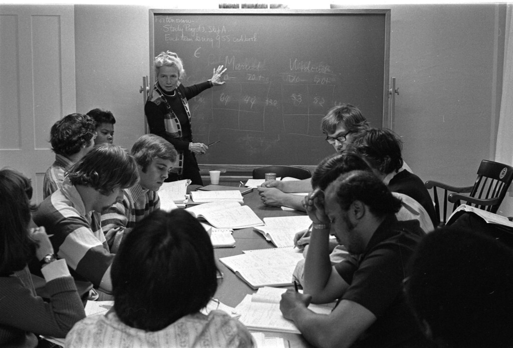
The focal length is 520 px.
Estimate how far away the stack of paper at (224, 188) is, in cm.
347.1
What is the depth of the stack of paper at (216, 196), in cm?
312.9
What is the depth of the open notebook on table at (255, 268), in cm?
181.6
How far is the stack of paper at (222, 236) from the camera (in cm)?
219.3
